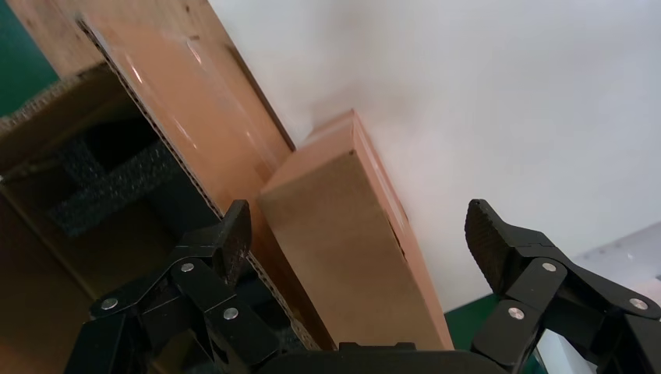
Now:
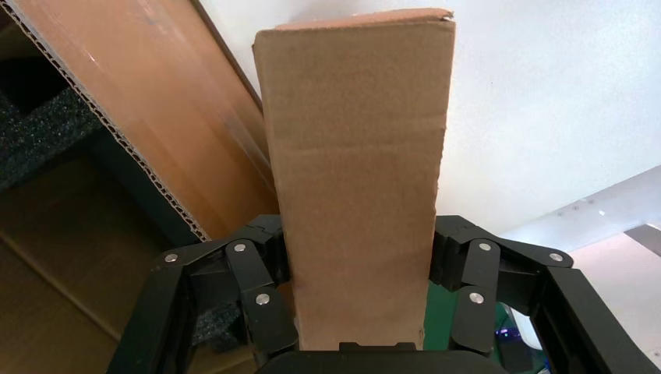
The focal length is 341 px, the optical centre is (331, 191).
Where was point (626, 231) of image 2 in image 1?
[657, 277]
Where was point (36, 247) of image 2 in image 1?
[97, 284]
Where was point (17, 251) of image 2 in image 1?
[83, 287]
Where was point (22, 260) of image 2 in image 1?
[87, 296]
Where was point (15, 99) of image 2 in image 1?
[101, 158]
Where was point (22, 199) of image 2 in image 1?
[89, 240]
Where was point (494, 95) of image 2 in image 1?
[510, 151]
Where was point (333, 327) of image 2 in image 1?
hidden
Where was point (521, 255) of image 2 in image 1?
on the gripper
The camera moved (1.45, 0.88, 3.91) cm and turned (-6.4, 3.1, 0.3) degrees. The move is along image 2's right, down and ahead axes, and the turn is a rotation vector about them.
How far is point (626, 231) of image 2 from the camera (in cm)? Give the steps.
Match in image 1: (657, 277)
Lens distortion: small
Without the rotation = (657, 277) rotated by (6.4, -3.1, -0.3) degrees = (618, 233)
Shift in x = 618 - 626 = -8 px, too small to triangulate
Depth by eye ~ 84.9 cm
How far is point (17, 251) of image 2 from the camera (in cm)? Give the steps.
Match in image 1: (83, 287)
Lens distortion: small
Without the rotation = (83, 287) rotated by (6.4, -3.1, -0.3) degrees = (61, 251)
Shift in x = 61 - 17 = 44 px
Pixels from centre = 61 - 331 = -270 px
Depth = (focal length * move right - pixels from centre * move ahead) / shift = (341 * 1.45 - (-270) * 3.91) / 44 = (494.45 - (-1055.7)) / 44 = 1550.15 / 44 = 35.2 cm
